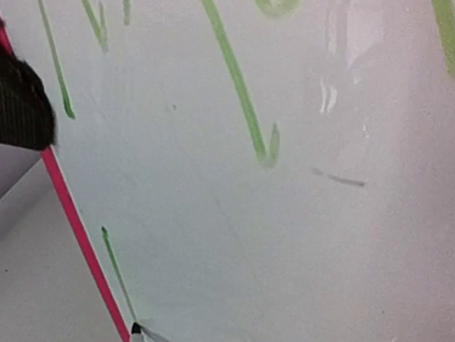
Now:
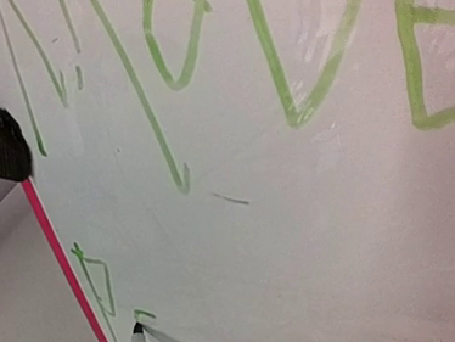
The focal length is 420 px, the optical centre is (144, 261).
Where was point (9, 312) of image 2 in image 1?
[22, 297]
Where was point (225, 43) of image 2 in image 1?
out of view
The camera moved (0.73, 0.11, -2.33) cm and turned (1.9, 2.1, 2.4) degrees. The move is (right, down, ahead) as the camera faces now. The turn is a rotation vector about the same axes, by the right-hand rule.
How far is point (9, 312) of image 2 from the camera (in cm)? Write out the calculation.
Same point in image 1: (22, 297)
Lens distortion: too large to triangulate
Estimated depth ~ 43.2 cm
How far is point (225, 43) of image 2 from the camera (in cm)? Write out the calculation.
Same point in image 1: out of view, so can't triangulate
Estimated depth ~ 5.5 cm
